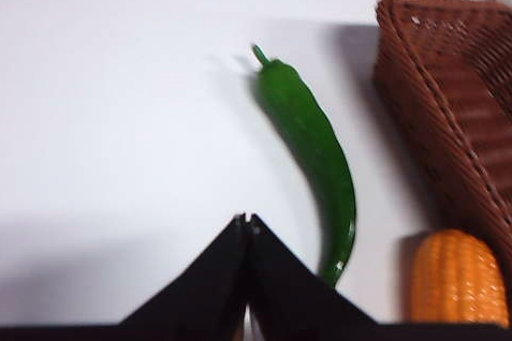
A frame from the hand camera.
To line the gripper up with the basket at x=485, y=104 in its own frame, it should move 21.8 cm right and 6.1 cm down.
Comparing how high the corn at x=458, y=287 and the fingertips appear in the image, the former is lower.
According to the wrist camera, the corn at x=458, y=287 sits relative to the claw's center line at 11.0 cm down.
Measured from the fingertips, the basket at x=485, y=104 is 38.6 cm away.
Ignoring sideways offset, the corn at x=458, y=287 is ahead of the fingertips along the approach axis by 11.7 cm.
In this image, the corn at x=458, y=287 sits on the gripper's right.
